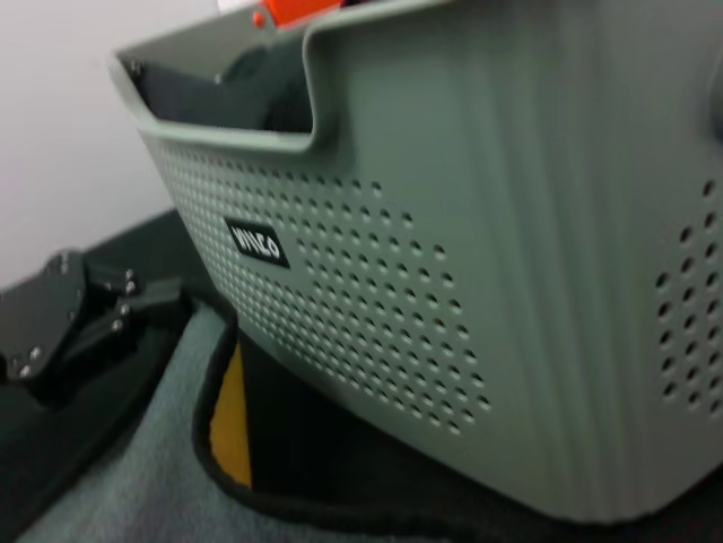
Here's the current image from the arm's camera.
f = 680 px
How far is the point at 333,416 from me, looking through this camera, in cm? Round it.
36 cm
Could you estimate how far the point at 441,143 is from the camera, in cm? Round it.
19 cm
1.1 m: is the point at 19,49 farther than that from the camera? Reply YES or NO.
NO
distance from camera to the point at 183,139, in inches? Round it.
12 in
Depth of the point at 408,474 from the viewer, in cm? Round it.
31 cm
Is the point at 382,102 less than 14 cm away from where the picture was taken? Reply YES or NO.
NO
